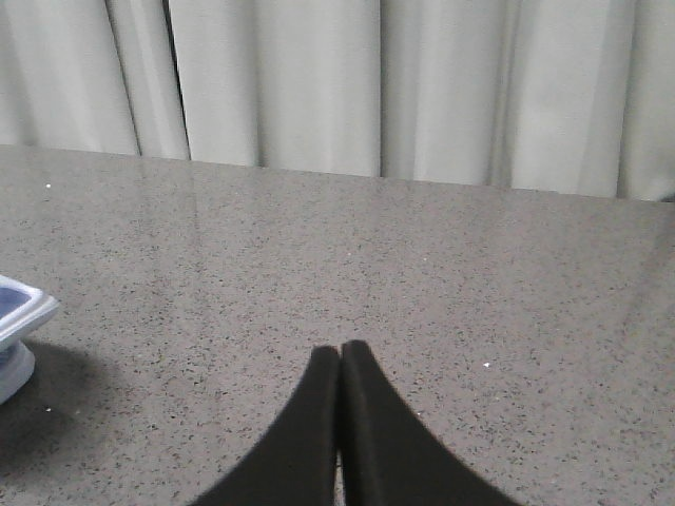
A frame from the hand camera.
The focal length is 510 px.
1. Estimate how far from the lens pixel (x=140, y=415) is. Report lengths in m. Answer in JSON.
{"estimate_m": 0.324}
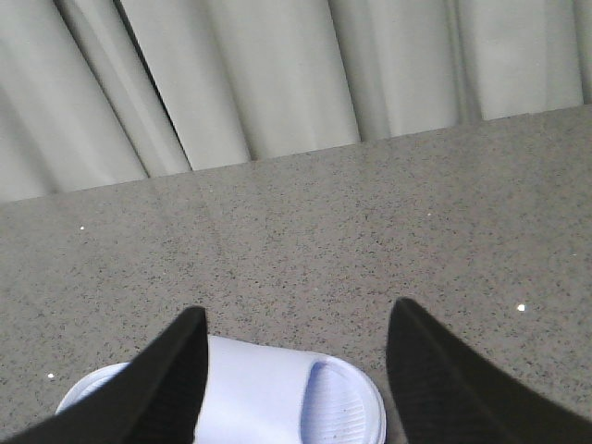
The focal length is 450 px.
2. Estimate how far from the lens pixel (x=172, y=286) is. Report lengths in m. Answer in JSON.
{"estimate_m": 0.476}
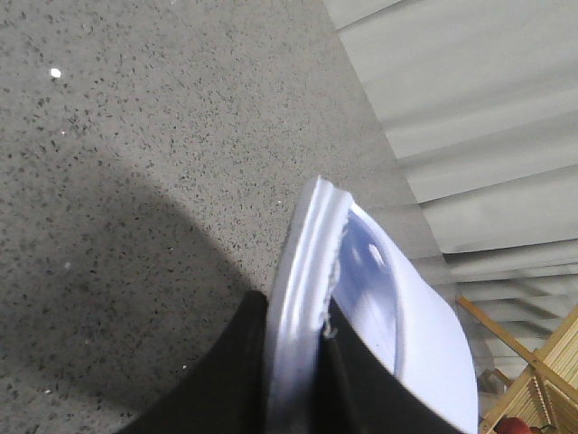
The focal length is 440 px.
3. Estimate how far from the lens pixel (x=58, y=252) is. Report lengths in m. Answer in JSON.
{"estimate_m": 0.190}
